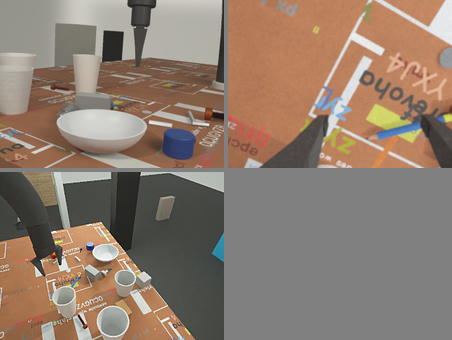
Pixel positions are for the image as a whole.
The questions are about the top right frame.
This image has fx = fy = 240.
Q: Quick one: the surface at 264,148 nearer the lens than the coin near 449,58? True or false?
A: false
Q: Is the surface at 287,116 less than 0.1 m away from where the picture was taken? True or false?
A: false
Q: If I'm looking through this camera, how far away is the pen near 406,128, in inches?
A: 9.7 in
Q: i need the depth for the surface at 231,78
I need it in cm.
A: 25.1 cm
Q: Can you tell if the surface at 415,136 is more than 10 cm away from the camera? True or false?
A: true
